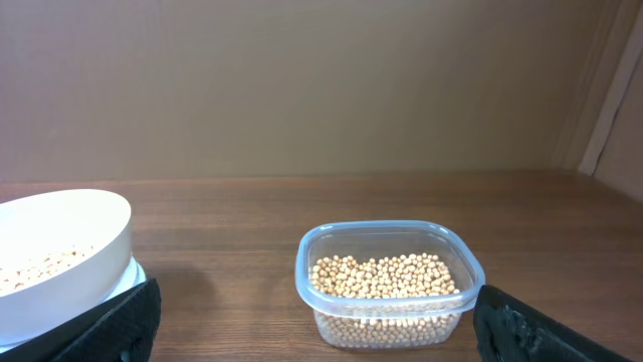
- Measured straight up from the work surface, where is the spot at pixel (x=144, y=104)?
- 14.4 cm
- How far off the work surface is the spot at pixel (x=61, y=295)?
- 8.1 cm
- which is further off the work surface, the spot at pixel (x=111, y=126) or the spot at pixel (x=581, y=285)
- the spot at pixel (x=111, y=126)
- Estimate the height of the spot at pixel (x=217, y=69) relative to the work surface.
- 20.0 cm
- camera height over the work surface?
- 26.2 cm
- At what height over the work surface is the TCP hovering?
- 19.0 cm
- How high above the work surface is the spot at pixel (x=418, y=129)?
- 8.7 cm
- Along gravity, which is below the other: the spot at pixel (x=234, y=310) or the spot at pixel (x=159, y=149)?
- the spot at pixel (x=234, y=310)
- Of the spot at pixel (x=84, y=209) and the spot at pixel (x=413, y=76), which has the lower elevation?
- the spot at pixel (x=84, y=209)
